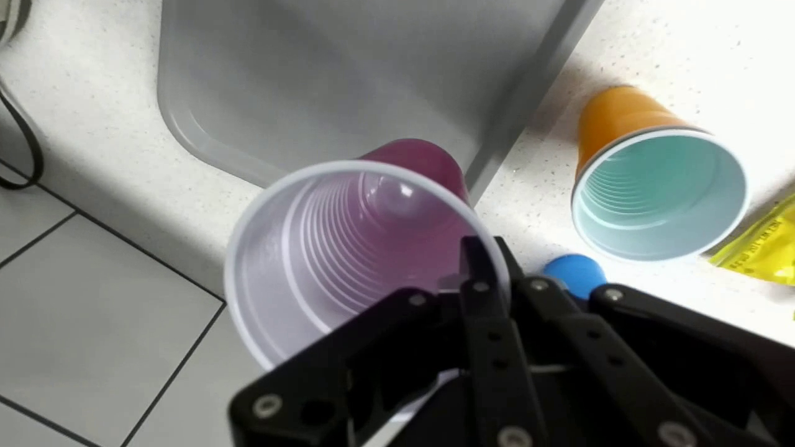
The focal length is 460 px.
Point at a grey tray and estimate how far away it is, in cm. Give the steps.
Location: (348, 81)
Endpoints: (158, 102), (538, 102)
Apparent span = 538 − 158 = 380 px
Physical span ≈ 34.7 cm
Depth = focal length × physical span ÷ apparent span = 460 × 34.7 ÷ 380 = 42.0 cm
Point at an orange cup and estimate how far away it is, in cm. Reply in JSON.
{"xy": [621, 115], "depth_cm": 28.8}
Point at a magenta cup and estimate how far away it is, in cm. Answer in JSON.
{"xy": [366, 248], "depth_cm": 23.1}
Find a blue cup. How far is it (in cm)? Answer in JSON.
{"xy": [574, 274], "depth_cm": 41.4}
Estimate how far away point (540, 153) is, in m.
0.382
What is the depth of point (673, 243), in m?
0.292
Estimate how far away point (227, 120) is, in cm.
43.0
